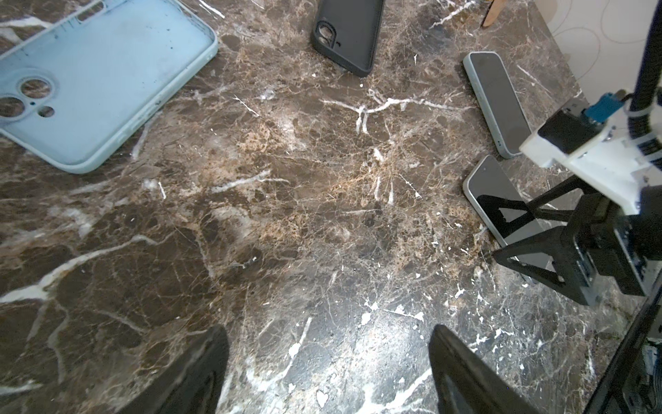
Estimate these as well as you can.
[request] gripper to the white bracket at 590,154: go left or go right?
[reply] right
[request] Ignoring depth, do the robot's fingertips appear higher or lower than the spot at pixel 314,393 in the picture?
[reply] higher
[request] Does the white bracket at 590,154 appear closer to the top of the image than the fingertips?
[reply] yes
